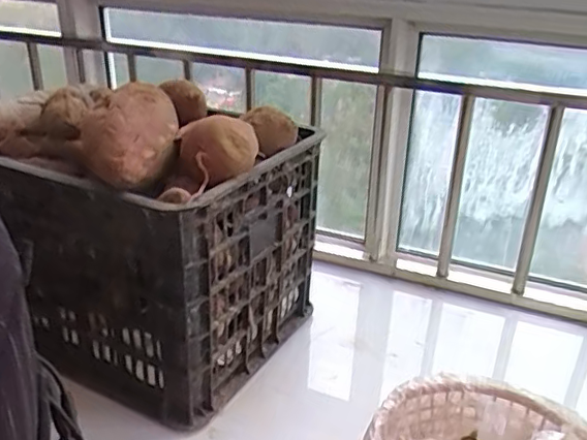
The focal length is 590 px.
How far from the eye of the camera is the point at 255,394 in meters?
0.79

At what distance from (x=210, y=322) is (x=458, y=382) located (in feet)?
0.94

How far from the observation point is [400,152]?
1.03m

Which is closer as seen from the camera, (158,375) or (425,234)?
(158,375)

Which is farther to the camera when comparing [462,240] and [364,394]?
[462,240]

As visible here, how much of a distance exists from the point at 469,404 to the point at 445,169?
1.721ft

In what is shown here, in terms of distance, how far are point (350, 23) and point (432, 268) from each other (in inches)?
17.07

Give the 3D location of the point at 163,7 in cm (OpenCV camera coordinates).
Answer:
(-23.4, -38.3, 106.6)

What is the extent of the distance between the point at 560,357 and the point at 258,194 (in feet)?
1.90

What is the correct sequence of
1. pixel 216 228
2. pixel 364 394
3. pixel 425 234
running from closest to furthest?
pixel 216 228 → pixel 364 394 → pixel 425 234

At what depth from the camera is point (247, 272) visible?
73.2 centimetres

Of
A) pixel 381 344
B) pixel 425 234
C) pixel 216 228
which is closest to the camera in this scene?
pixel 216 228

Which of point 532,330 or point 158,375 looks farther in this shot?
point 532,330

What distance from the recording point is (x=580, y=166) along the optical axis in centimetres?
92.2

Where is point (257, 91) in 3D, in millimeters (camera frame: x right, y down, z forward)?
(-67, -242, 1111)

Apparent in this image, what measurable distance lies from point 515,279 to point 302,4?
56.9cm

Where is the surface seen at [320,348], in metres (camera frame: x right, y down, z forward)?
(0.040, 0.190, 0.871)

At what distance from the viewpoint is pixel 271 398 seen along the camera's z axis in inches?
31.08

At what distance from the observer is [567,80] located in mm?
870

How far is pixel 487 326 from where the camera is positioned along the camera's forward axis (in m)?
0.98

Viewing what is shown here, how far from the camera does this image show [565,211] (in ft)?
3.14

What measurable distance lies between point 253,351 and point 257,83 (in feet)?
1.71

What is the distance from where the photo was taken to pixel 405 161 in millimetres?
1061
